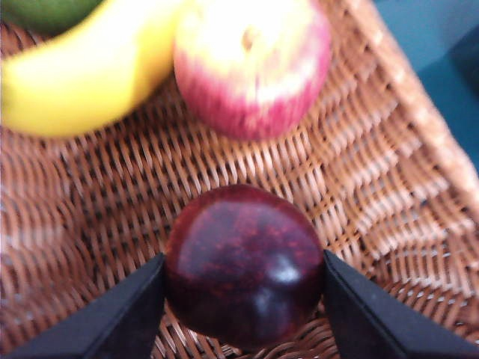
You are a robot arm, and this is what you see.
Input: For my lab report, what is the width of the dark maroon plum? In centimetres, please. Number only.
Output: 5.1
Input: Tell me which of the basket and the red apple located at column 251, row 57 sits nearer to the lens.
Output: red apple
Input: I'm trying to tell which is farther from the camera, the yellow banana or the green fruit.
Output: green fruit
